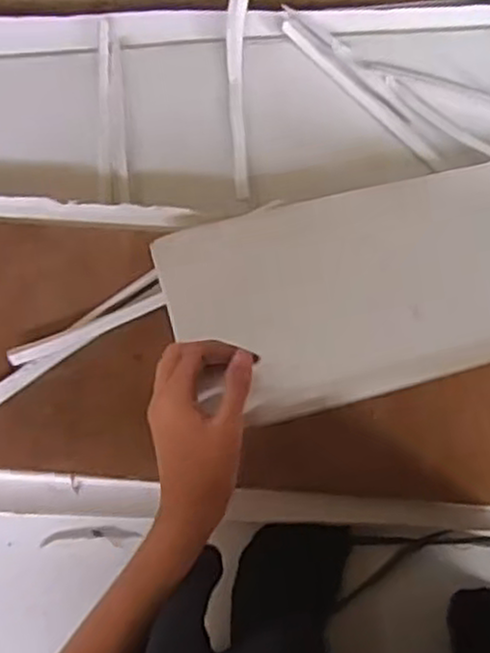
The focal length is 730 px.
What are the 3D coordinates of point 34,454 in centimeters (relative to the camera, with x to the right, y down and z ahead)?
(-17.7, 10.9, 63.2)

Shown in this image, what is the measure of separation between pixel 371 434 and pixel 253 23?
47.8cm

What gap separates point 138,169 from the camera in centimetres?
75.7

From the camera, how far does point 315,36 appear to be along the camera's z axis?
0.797 meters

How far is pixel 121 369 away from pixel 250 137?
286 mm

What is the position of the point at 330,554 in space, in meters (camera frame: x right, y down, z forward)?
(0.072, 0.191, 0.610)

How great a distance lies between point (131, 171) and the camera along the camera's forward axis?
757 mm

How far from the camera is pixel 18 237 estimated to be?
0.690m

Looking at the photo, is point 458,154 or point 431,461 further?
point 458,154

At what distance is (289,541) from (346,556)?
0.162 feet

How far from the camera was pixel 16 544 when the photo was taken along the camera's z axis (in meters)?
0.641

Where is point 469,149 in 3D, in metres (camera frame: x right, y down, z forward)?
(0.222, -0.174, 0.714)

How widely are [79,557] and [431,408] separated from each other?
0.323 m

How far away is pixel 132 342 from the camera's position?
0.642m

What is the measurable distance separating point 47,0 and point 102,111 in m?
0.262

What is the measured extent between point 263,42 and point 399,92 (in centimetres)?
15.9

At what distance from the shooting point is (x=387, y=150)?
0.739 meters

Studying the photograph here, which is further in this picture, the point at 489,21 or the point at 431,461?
the point at 489,21

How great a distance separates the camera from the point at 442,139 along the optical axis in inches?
28.62

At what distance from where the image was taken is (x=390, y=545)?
0.617m
